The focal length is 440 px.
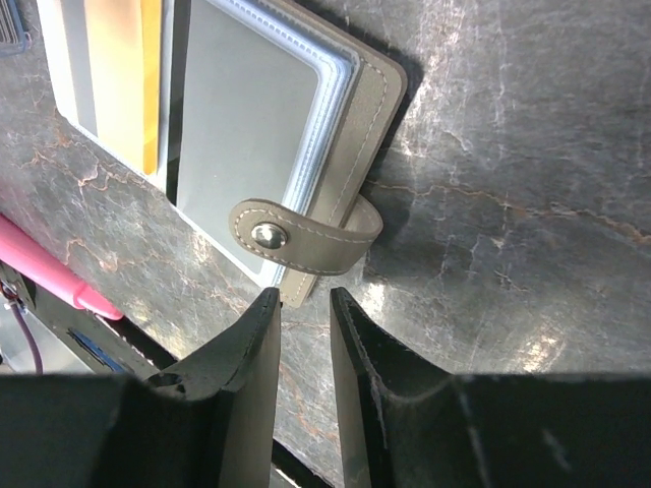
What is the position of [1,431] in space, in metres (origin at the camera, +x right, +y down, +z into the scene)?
(-0.023, 0.013, 0.030)

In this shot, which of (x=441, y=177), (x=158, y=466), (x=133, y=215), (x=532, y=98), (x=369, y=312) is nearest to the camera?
(x=158, y=466)

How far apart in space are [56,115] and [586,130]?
24.8cm

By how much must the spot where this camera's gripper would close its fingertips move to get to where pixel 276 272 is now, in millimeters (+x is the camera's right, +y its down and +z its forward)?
(-12, -7, 16)

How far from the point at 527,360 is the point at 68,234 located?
0.306m

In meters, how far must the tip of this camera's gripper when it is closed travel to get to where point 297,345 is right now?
0.057

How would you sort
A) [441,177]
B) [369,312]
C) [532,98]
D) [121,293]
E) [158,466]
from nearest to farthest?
[158,466]
[532,98]
[441,177]
[369,312]
[121,293]

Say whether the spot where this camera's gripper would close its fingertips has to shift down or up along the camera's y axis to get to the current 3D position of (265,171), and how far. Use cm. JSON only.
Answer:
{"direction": "up", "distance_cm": 4.1}

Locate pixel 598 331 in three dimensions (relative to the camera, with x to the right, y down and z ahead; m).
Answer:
(0.069, 0.022, 0.113)

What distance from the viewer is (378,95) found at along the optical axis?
110mm

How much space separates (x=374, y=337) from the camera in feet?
0.323

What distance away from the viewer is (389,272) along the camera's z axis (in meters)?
0.145

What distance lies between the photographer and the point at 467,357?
143mm

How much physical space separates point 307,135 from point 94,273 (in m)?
0.261

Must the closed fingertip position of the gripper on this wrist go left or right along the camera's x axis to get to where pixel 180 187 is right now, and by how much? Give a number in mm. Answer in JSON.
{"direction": "left", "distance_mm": 50}

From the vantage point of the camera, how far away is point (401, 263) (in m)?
0.140

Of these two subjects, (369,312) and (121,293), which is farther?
(121,293)

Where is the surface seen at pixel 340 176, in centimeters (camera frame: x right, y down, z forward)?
(0.4, -1.9, 12.6)

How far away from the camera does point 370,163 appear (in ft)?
0.399

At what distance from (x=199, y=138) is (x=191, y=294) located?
112mm

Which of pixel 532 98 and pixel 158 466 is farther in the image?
pixel 532 98

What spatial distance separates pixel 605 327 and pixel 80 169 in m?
0.257

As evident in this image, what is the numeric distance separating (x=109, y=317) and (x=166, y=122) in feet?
0.790

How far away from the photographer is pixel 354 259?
0.126 meters

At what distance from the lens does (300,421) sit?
232mm

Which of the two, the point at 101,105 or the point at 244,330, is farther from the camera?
the point at 101,105

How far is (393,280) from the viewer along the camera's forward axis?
0.146m
